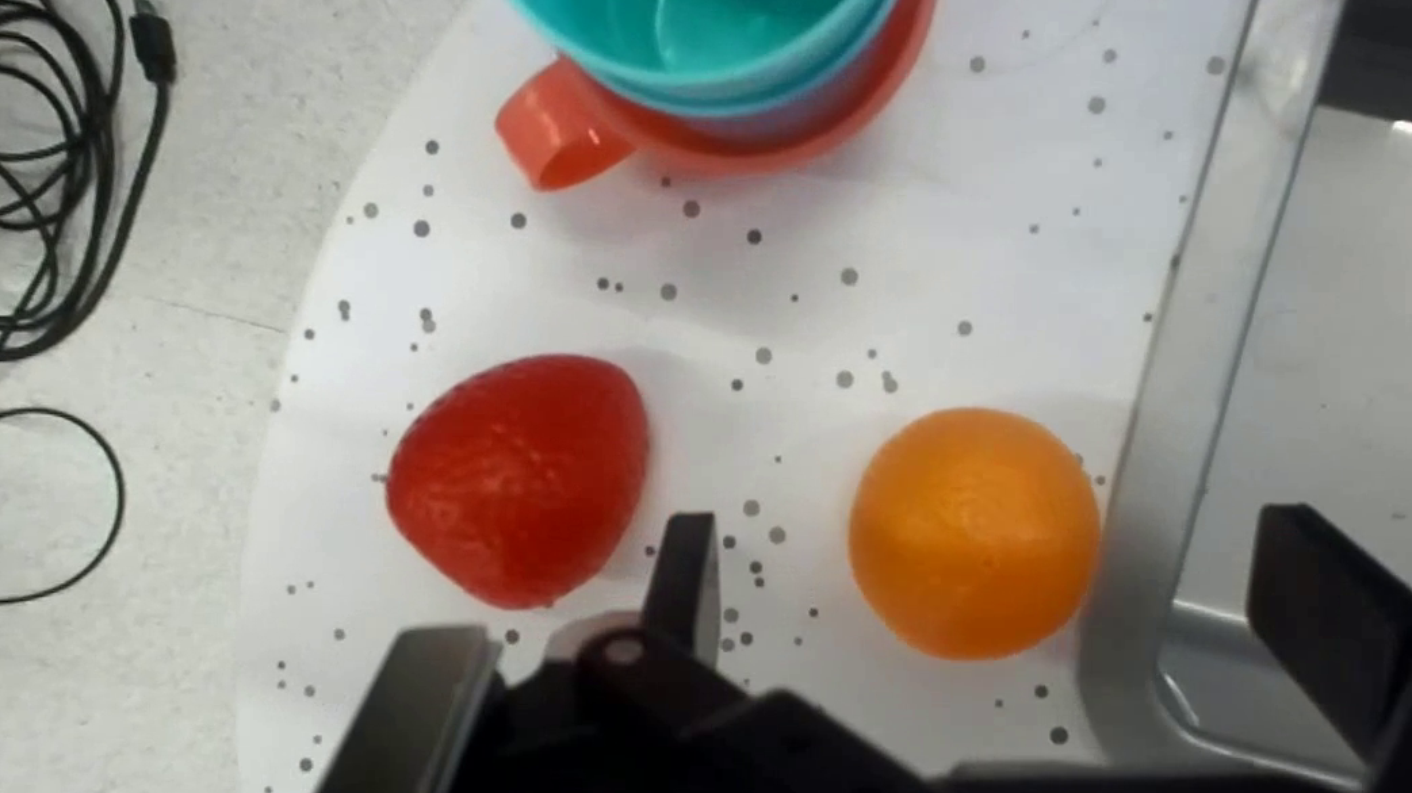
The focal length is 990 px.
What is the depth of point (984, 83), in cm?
18.4
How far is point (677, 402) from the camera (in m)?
0.193
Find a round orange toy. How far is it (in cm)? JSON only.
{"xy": [974, 512], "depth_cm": 15.4}
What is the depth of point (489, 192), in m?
0.194
